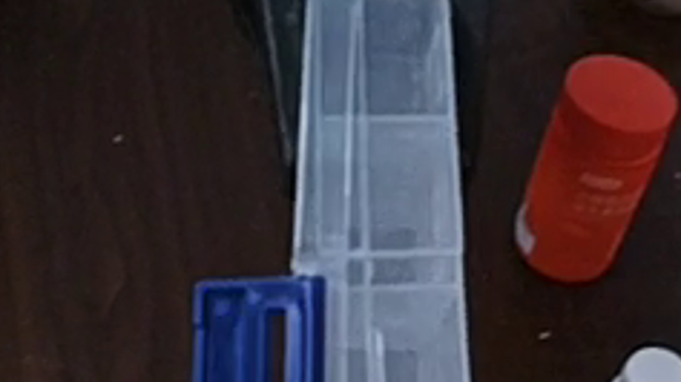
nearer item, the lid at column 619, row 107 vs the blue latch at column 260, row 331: blue latch
